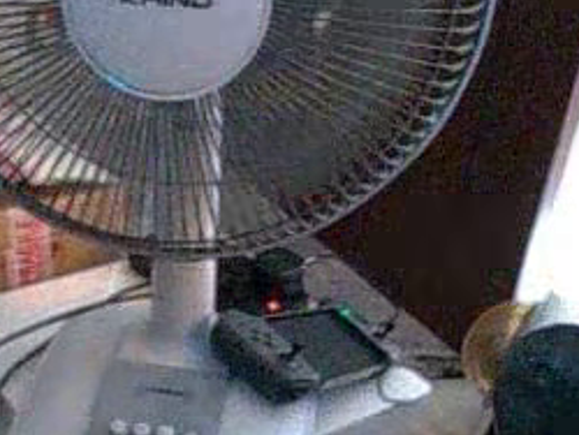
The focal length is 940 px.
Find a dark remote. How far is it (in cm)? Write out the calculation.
Pixel: (253, 350)
Edge pixels: (217, 319), (302, 394)
Size in pixels = √((302 - 217)² + (394 - 319)²) = 113 px
Real size ≈ 9.2 cm
Distance from the camera = focal length × real size / size in pixels = 940 × 9.2 / 113 = 76.5 cm
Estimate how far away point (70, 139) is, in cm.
56.6
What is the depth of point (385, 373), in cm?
85.2
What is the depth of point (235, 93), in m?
0.547
